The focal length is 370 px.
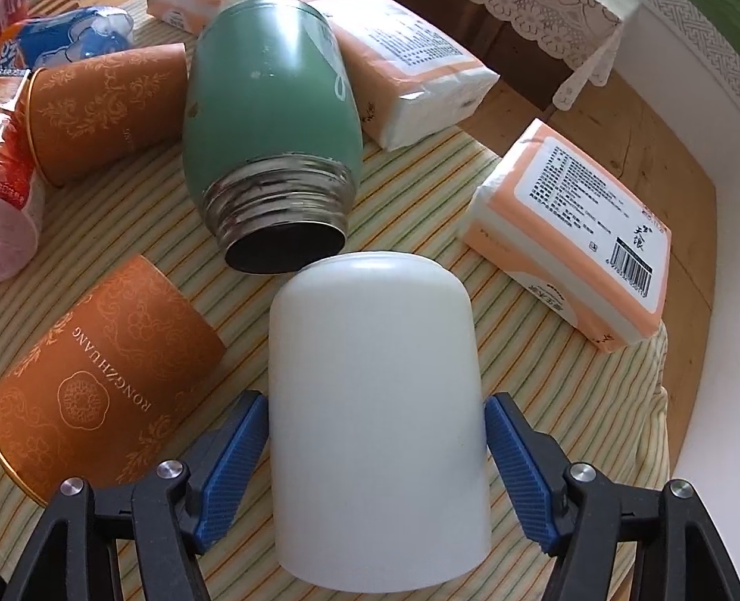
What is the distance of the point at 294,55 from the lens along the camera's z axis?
11.7 centimetres

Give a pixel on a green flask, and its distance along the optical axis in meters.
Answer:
(269, 125), 0.111 meters

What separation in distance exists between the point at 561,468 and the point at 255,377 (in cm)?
12.5

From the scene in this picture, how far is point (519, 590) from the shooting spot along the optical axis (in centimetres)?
13.7

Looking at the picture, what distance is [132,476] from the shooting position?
0.09m

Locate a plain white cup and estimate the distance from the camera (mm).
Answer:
(377, 423), 94 mm

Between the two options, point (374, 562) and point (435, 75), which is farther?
point (435, 75)

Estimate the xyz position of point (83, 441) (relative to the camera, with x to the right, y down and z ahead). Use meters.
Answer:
(-0.086, 0.042, 0.079)

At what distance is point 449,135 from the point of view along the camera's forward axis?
0.719ft

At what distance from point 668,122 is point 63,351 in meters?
1.67

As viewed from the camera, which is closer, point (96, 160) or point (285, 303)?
point (285, 303)

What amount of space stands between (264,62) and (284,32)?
0.074 ft

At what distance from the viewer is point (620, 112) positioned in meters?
0.85

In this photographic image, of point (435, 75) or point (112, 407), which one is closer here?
point (112, 407)

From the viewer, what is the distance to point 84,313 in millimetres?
95

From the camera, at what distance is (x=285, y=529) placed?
0.10 metres

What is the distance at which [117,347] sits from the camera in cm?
9.3

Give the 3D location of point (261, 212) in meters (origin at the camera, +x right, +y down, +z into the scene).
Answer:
(-0.036, -0.029, 0.115)

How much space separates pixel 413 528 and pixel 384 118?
18.3 cm
